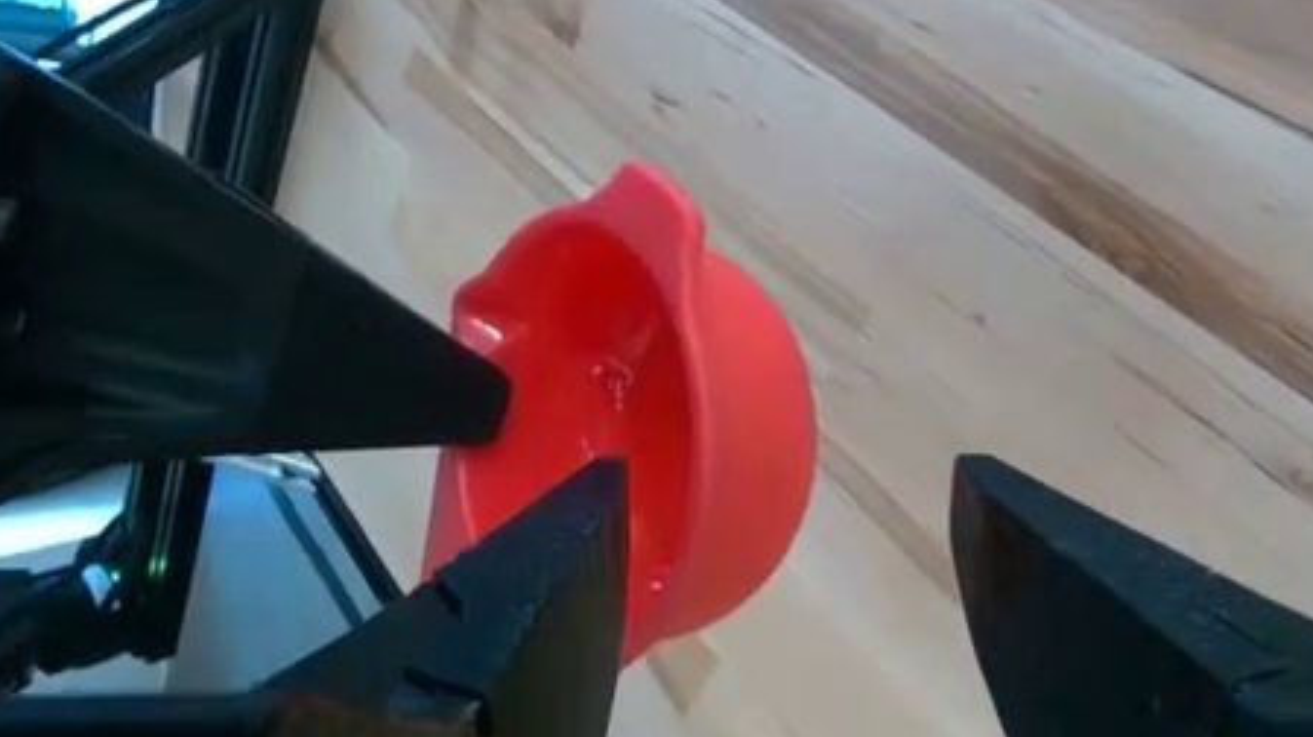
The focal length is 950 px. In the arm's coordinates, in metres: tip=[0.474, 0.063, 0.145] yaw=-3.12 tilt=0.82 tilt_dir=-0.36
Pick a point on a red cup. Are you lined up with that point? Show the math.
Red cup: pixel (630, 329)
Where the gripper would land if it went straight down: (1218, 378)
Error right in the image ≈ -0.042 m
Error up in the image ≈ 0.017 m
Image right, in the arm's axes = (cos(yaw), sin(yaw)) = (cos(-3.12), sin(-3.12)) = (-1.000, -0.022)
Image up, in the arm's axes = (-sin(yaw), cos(yaw)) = (0.022, -1.000)
Move = error right × image right + error up × image up = -0.042 × (-1.000, -0.022) + 0.017 × (0.022, -1.000) = (0.042, -0.016) m
Goal = tip + move = (0.474, 0.063) + (0.042, -0.016) = (0.516, 0.047) m
Distance to move = √(0.042² + (-0.016)²) = 0.045 m
Lined up (within 0.02 m)? 0.045 ≥ 0.02, so no
